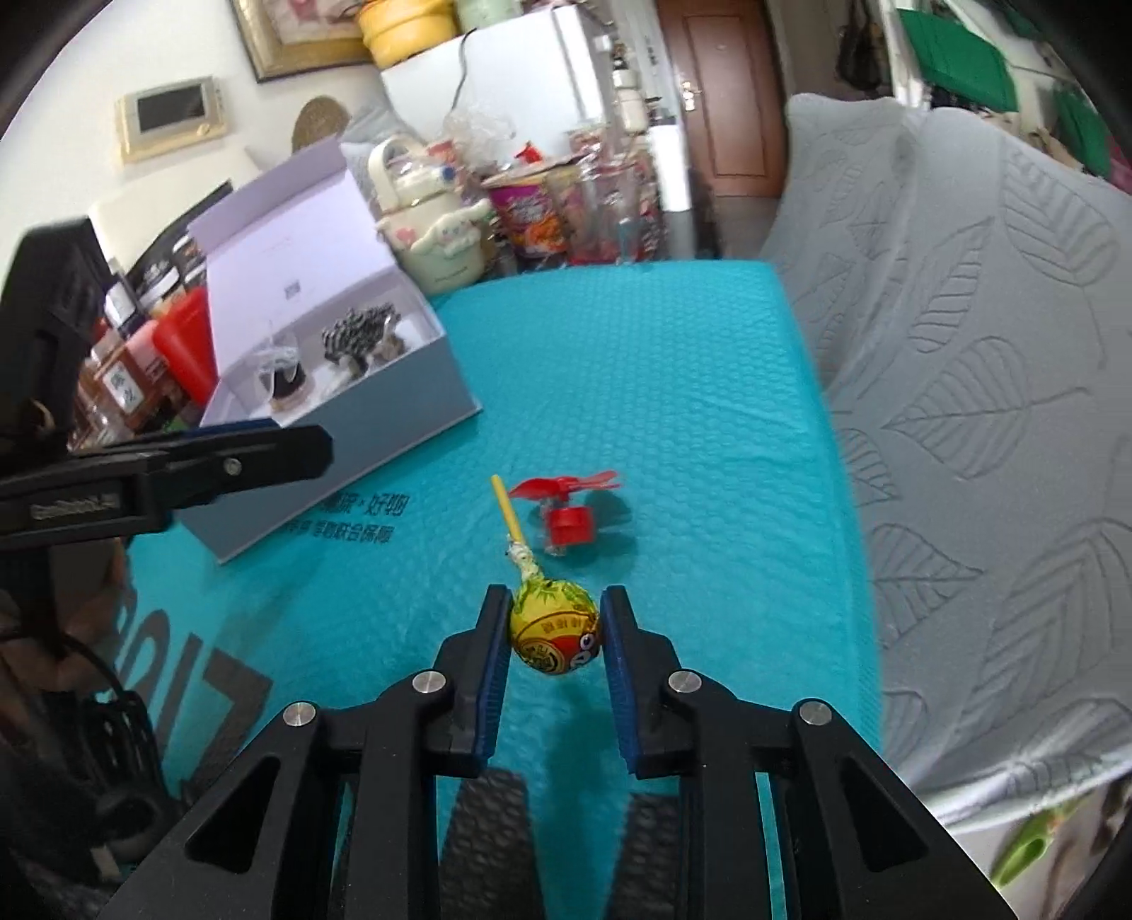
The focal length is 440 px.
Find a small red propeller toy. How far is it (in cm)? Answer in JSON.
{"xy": [567, 522], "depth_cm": 17.6}
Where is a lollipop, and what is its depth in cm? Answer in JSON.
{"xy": [552, 614], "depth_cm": 10.4}
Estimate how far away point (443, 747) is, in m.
0.06
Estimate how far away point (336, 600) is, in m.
0.20
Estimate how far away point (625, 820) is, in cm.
10.9
